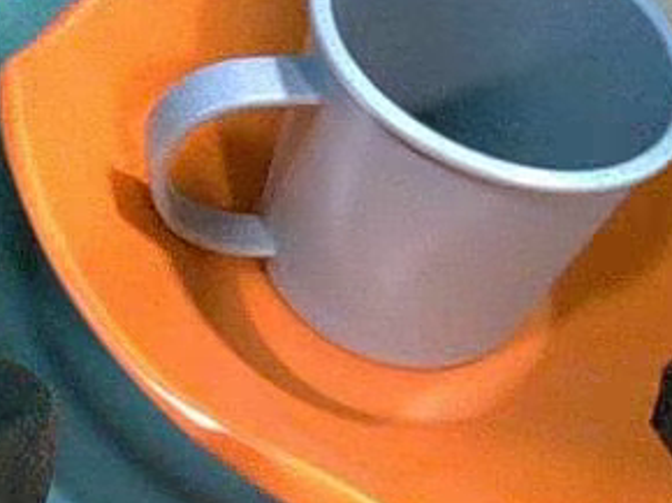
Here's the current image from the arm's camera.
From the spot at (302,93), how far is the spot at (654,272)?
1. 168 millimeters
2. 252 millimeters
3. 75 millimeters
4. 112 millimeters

4.

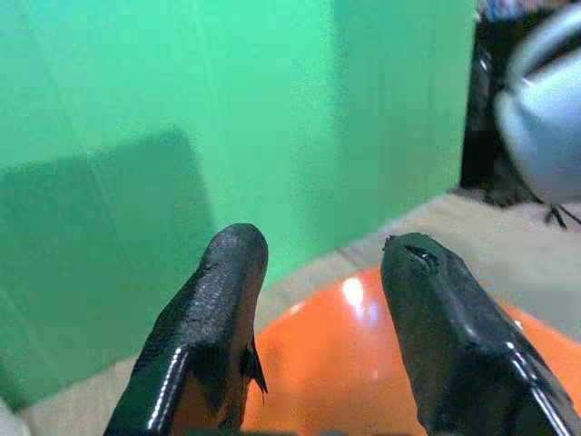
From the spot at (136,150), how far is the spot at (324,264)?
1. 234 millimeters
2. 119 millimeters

1.

